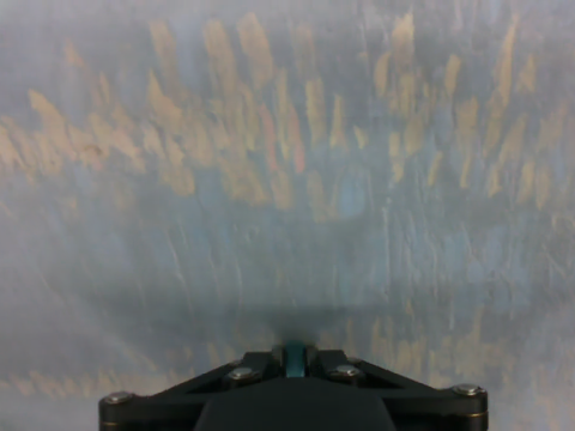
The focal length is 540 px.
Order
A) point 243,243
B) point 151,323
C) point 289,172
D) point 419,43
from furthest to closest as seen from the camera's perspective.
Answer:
point 151,323
point 243,243
point 289,172
point 419,43

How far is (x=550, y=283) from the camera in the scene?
0.235 meters

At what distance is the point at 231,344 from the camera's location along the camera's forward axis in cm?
25.7

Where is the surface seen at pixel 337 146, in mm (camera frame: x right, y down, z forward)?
(17, -24, 188)

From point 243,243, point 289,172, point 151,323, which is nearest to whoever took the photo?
point 289,172

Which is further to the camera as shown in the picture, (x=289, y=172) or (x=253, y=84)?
(x=289, y=172)

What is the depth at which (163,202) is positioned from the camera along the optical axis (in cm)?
20.3

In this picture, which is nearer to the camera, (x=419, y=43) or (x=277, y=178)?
(x=419, y=43)

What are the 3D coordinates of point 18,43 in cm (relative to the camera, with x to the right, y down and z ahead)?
(-8.0, -5.1, 16.4)

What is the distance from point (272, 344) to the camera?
25.8 centimetres

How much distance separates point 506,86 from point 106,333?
196 millimetres

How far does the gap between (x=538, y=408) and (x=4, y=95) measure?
0.976 feet

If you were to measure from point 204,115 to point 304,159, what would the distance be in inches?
1.50

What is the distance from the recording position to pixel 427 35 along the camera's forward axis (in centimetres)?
16.3

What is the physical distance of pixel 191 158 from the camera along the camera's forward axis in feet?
0.625

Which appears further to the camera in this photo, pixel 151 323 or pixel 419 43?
pixel 151 323

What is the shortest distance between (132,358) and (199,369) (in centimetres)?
3.2

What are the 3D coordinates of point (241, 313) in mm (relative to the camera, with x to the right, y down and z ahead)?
(-21, 44, 243)

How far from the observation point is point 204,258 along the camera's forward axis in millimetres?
221

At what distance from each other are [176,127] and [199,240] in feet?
0.168

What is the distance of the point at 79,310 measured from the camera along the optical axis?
9.44 inches

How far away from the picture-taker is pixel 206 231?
213 mm

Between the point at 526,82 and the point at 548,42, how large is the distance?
13mm
